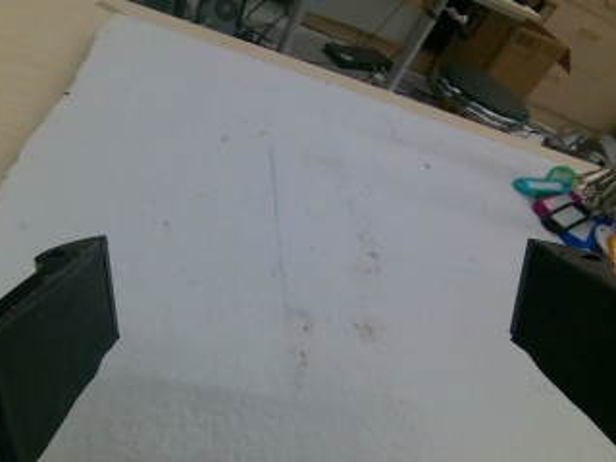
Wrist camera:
From where the picture was taken, the key tags near (578, 210) is about 393 mm away.
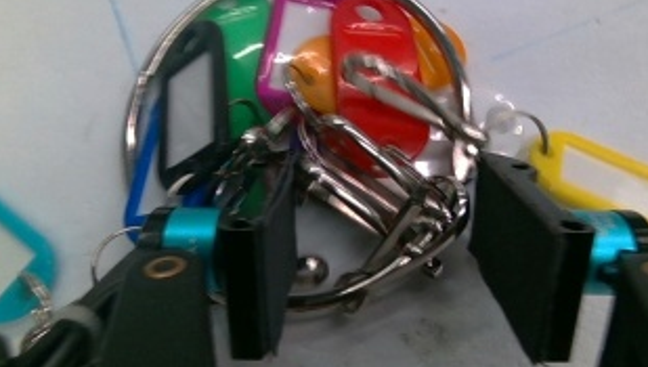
From where the picture was taken, the spot at pixel (613, 53) is about 120 mm away.
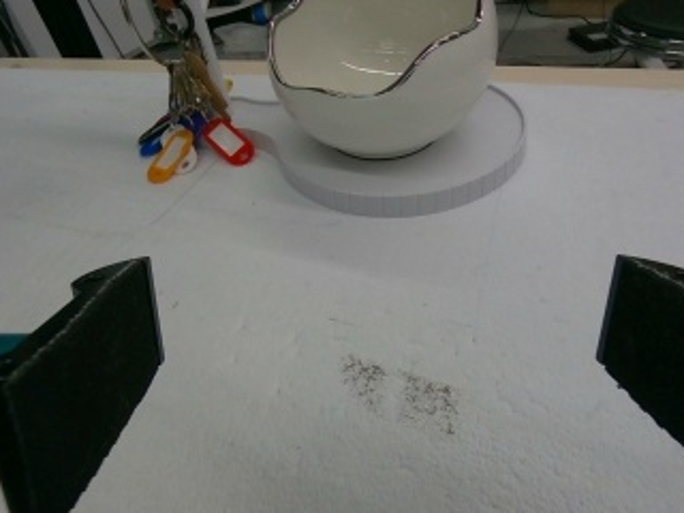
From where the picture was taken, the bowl near (379, 73) is about 322 mm away.
